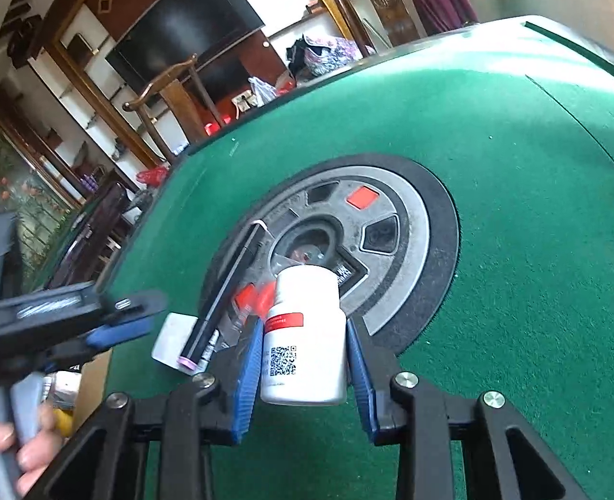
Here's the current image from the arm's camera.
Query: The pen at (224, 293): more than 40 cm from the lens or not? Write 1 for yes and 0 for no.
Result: 0
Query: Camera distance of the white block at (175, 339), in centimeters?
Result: 21 cm
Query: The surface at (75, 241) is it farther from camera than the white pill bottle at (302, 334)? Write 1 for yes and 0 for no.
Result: 1
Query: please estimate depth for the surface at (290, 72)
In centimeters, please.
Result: 173 cm
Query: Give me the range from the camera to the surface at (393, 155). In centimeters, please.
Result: 25 cm
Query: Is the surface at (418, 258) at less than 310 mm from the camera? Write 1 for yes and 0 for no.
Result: 1
